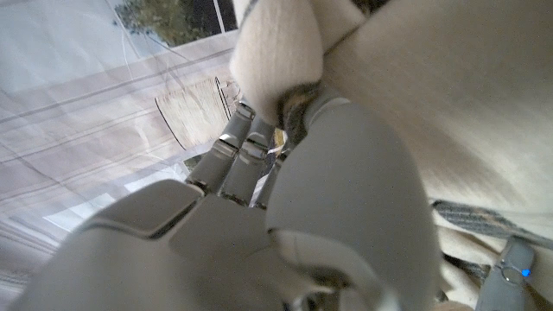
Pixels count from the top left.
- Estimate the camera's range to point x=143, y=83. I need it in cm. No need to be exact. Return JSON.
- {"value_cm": 30}
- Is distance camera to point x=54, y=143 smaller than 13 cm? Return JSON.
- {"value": false}
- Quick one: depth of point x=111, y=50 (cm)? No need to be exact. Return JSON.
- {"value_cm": 26}
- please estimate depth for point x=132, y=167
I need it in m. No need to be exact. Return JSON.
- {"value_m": 0.37}
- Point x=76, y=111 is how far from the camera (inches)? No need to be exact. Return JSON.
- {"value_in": 11}
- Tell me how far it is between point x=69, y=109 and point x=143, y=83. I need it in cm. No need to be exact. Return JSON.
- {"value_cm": 10}
